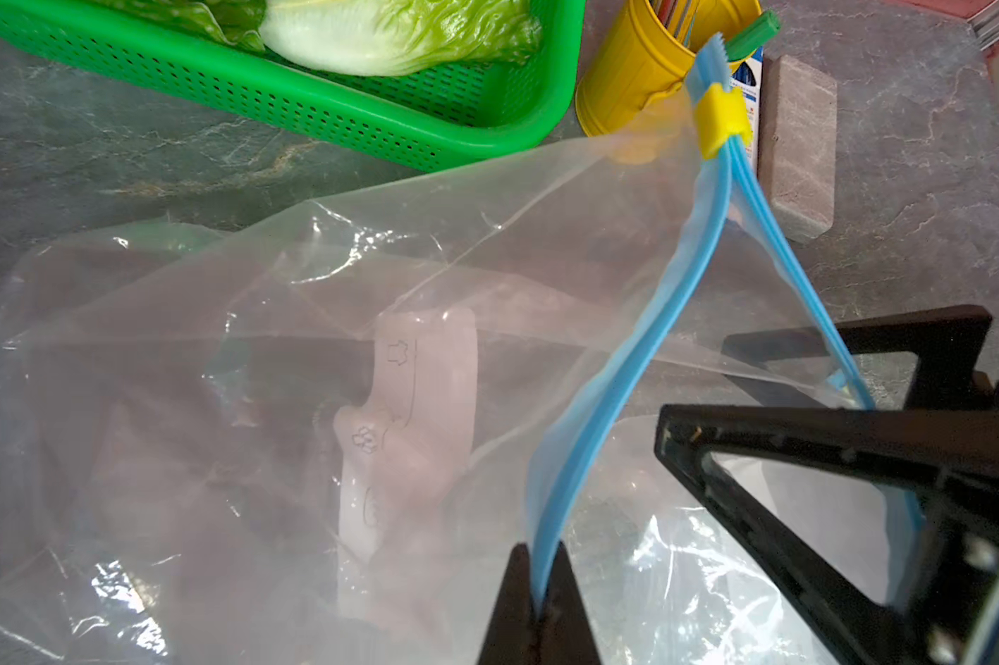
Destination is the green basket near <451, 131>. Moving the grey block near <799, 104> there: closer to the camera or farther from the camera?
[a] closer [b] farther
a
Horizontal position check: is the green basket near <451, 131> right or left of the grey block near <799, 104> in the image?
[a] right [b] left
b
